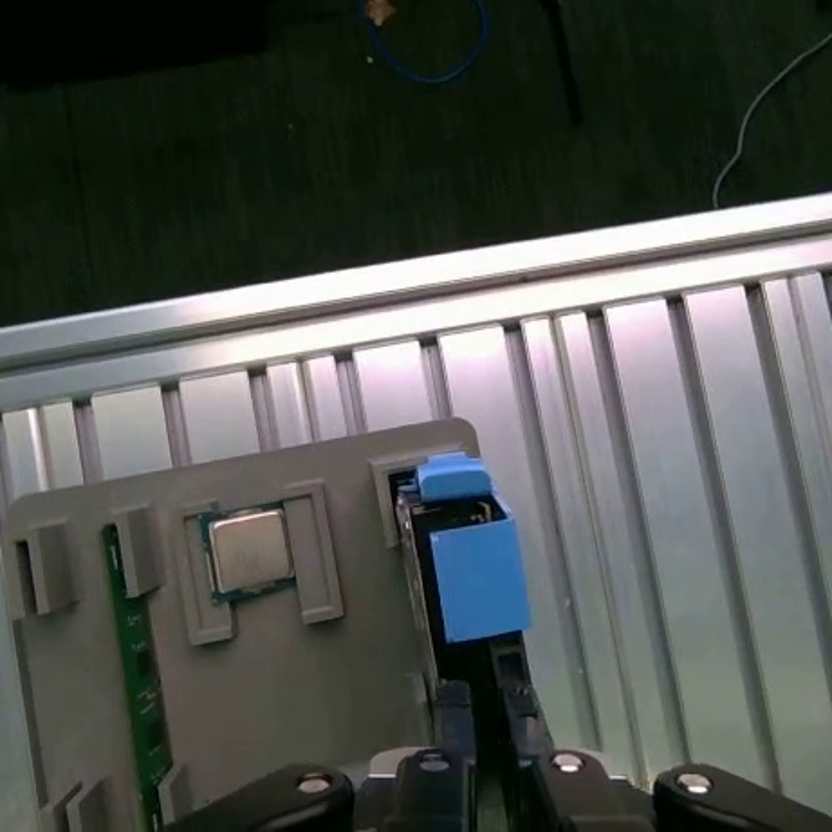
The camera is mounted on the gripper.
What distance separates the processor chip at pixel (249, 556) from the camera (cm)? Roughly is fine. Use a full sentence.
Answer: From where the picture was taken, the processor chip at pixel (249, 556) is about 30 cm away.
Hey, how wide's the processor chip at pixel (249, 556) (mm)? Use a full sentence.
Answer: The span of the processor chip at pixel (249, 556) from edge to edge is 32 mm.
